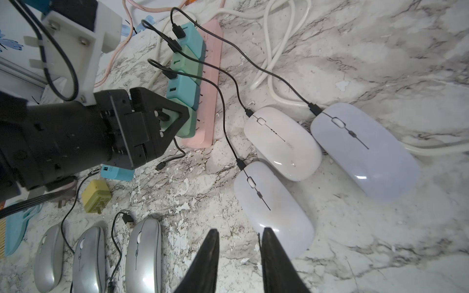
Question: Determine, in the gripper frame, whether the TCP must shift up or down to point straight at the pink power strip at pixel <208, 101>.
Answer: up

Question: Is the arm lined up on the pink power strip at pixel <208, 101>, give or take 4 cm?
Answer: no

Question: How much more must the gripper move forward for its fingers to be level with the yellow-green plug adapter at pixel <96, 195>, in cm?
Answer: 16.6 cm

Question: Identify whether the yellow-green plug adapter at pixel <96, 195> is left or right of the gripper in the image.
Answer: left

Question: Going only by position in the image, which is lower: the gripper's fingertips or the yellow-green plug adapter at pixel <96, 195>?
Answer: the gripper's fingertips

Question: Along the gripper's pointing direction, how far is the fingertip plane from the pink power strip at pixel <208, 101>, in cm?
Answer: 19.9 cm

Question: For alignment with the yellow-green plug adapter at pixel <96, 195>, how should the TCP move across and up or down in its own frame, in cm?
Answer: left: 25.8 cm, down: 12.3 cm

